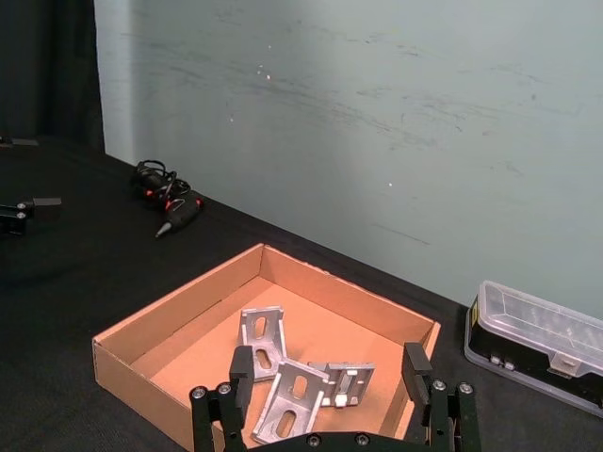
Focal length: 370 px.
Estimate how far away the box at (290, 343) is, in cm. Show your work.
Physical size ≈ 26.8 cm
Endpoints: (94, 355), (437, 335)
Apparent size = √((437 - 94)² + (355 - 335)²) = 344 px
Depth = focal length × physical size / apparent size = 370 × 26.8 / 344 = 28.8 cm
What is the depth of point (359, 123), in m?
0.725
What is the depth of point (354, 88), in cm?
71.0
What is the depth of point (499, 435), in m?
0.287
